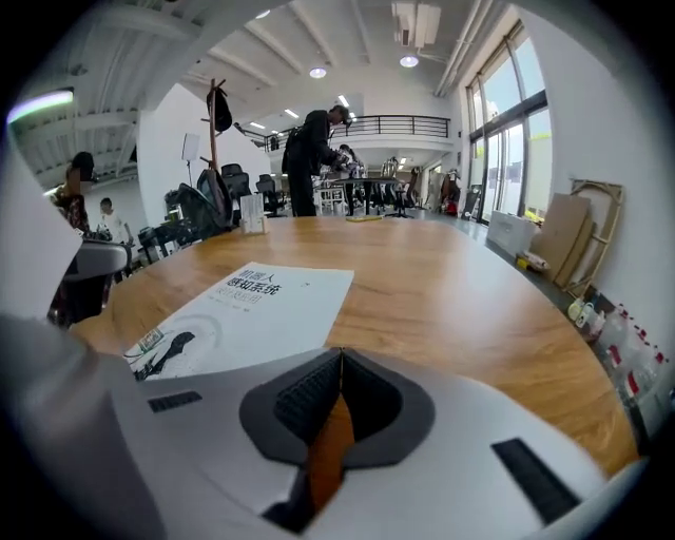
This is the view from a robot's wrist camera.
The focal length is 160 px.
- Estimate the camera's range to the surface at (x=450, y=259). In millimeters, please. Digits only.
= 279
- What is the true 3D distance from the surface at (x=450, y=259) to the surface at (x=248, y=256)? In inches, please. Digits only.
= 16.7
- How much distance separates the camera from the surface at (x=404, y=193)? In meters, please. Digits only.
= 2.692
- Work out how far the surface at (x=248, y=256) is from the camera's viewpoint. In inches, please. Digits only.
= 12.7
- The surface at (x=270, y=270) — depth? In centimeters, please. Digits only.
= 24.4
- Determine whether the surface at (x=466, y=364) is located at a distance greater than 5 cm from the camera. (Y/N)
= Y.
